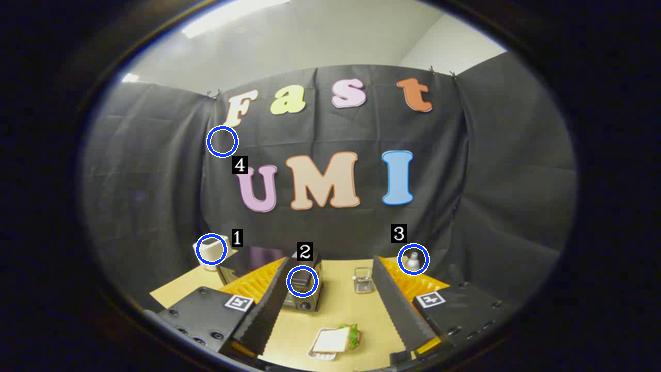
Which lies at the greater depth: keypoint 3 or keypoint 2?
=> Keypoint 3.
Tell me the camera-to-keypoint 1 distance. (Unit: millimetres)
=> 660 mm.
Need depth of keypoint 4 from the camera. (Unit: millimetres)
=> 927 mm.
